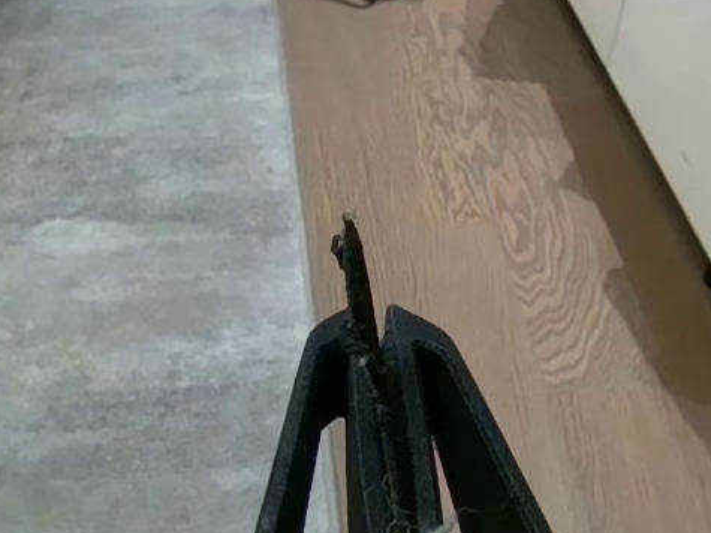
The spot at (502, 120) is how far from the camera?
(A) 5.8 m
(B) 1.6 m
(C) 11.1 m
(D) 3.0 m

B

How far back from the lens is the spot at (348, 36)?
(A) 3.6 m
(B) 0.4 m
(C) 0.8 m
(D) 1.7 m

D

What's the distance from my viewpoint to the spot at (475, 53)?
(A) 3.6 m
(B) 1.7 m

B

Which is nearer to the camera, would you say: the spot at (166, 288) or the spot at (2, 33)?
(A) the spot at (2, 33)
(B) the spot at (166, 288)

B

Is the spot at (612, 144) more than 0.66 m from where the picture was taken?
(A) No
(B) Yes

B

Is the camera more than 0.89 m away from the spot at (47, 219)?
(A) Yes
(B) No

A

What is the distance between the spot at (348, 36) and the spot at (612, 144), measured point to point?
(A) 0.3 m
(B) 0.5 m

B

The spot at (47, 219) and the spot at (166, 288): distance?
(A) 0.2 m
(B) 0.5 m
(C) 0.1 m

A

